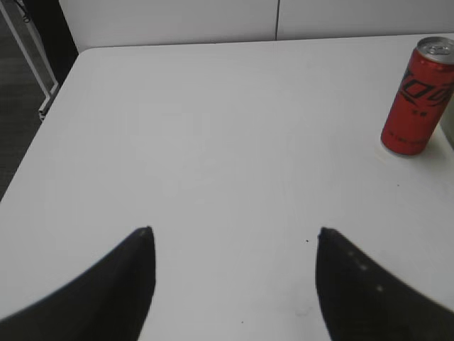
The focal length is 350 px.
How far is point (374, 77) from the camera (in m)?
0.554
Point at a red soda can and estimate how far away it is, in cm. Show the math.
Location: (418, 96)
Edges: (401, 154), (446, 38)
Size in the image = √((446 − 401)² + (154 − 38)²) = 124 px
Real size ≈ 13.9 cm
Distance from the camera = focal length × real size / size in the image = 350 × 13.9 / 124 = 39.2 cm
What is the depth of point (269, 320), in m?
0.320
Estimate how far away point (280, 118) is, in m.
0.499
